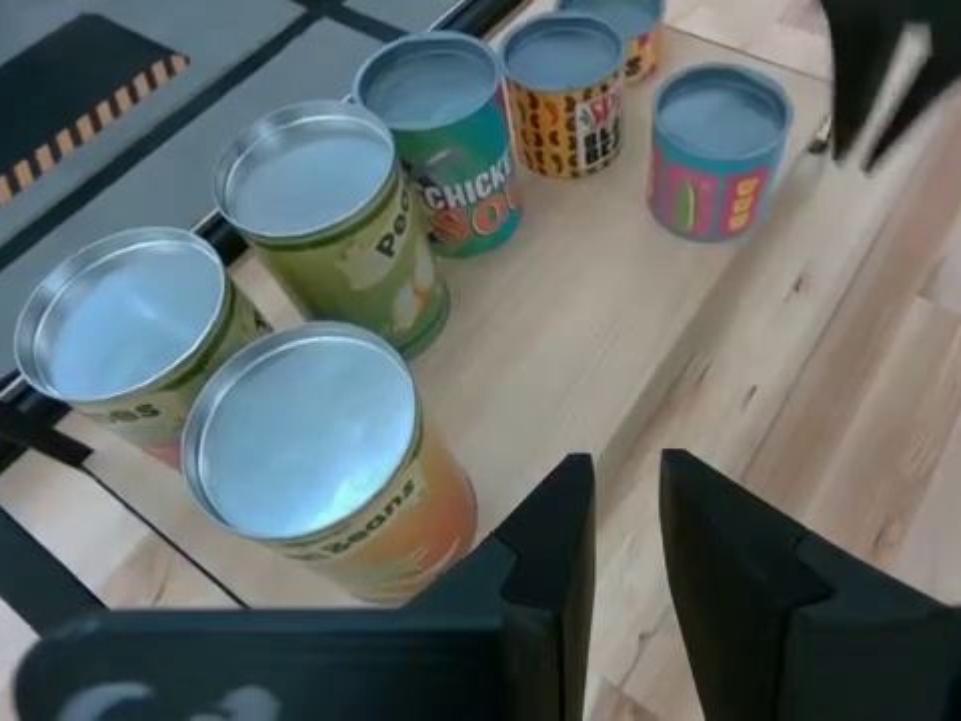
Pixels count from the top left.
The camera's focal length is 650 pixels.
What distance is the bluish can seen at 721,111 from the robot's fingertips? It's 24.6 cm.
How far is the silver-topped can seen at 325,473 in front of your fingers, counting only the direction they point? About 6.2 cm along the axis.
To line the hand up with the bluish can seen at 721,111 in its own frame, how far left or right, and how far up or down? It's 6.3 cm right and 6.5 cm up.
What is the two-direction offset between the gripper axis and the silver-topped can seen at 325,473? It's 7.7 cm left and 3.4 cm down.
